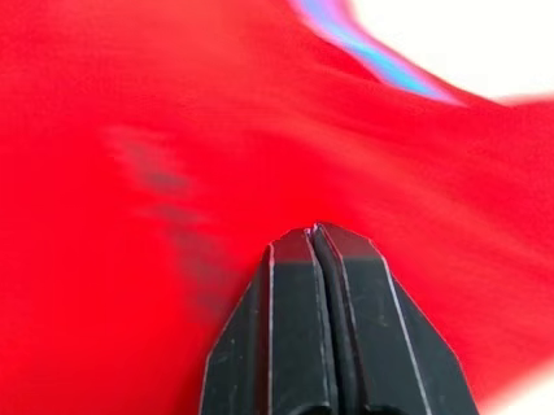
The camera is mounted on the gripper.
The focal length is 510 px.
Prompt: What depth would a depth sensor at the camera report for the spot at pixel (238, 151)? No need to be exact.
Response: 11 cm

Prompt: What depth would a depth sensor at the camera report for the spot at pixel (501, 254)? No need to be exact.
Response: 10 cm

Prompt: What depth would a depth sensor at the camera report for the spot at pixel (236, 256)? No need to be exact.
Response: 10 cm

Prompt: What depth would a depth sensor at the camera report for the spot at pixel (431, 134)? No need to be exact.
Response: 12 cm

